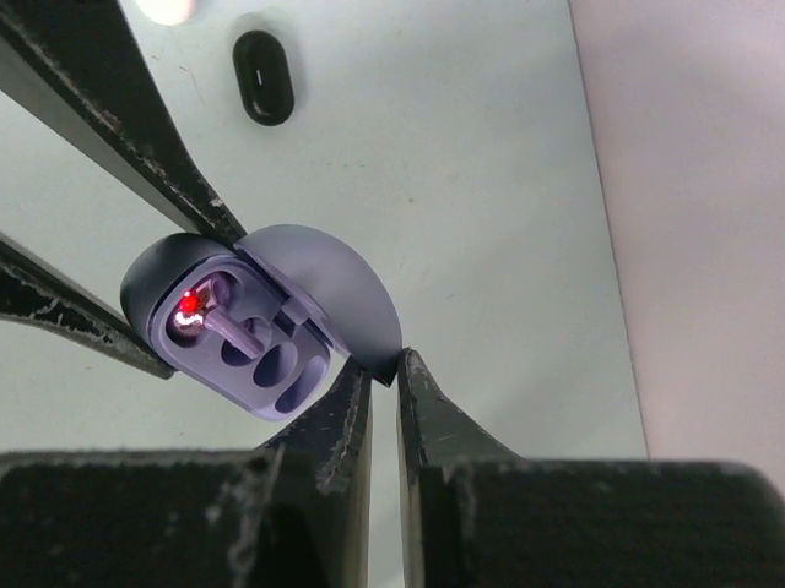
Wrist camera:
<question>Is the breadth of the lavender charging case smaller than 0.03m? (yes/no)</question>
<answer>No</answer>
